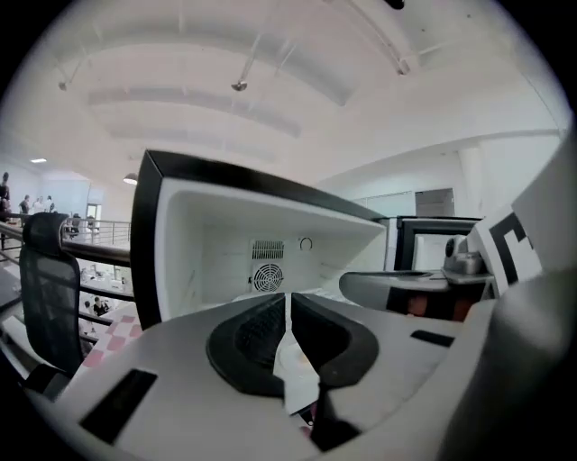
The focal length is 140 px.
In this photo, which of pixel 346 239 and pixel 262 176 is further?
pixel 346 239

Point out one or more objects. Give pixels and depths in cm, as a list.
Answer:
- round fan vent [267,278]: 33.1 cm

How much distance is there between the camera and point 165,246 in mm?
81

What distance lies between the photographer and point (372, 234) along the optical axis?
28.3cm

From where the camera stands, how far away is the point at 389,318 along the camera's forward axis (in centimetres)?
5.9

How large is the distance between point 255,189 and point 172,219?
73 mm

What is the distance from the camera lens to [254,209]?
0.450 feet

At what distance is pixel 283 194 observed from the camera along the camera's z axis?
12.7 centimetres

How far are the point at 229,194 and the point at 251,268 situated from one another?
256 millimetres

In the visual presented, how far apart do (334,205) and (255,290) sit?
27.8 cm

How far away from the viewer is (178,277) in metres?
0.11

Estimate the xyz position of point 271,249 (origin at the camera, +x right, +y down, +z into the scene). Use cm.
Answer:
(-4.3, 5.3, 34.9)

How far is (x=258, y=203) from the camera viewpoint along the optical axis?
0.392 feet

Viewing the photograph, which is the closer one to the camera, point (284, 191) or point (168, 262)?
point (168, 262)

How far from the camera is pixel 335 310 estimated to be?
7.4 cm

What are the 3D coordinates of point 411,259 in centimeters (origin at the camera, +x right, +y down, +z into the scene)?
(24.8, 6.1, 21.5)

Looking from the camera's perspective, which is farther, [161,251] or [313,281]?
[313,281]

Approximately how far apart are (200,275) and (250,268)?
115 millimetres
